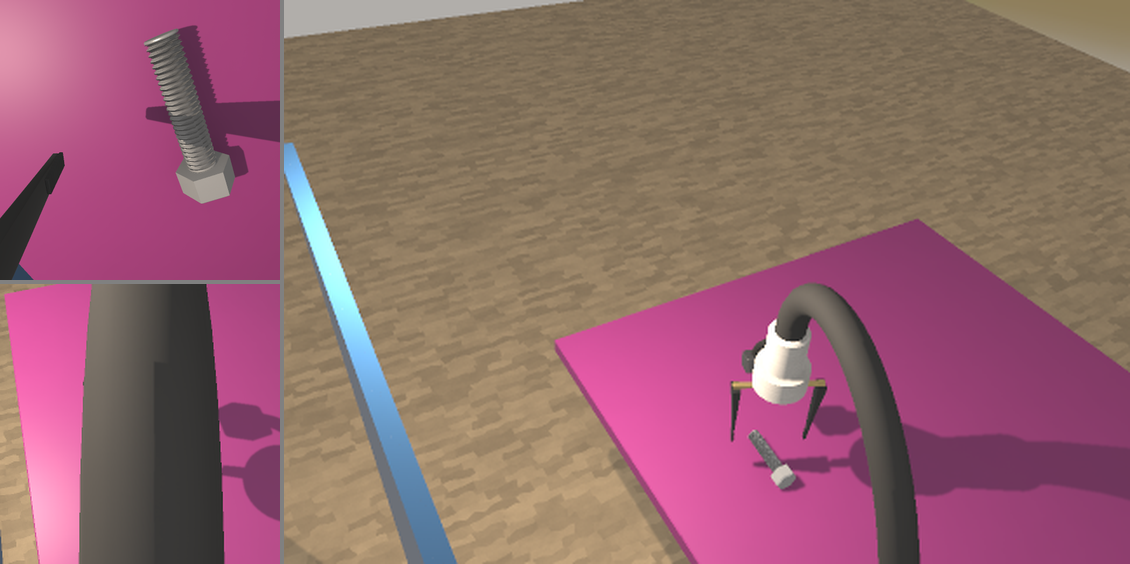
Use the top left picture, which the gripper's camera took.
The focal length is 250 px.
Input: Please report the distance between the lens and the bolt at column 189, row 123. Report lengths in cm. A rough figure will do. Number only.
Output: 14
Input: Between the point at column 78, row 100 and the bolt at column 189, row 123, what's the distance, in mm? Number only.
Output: 72
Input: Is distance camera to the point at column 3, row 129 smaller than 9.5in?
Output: Yes
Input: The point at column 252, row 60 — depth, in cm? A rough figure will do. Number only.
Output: 15
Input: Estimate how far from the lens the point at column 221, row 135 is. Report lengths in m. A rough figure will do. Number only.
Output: 0.17
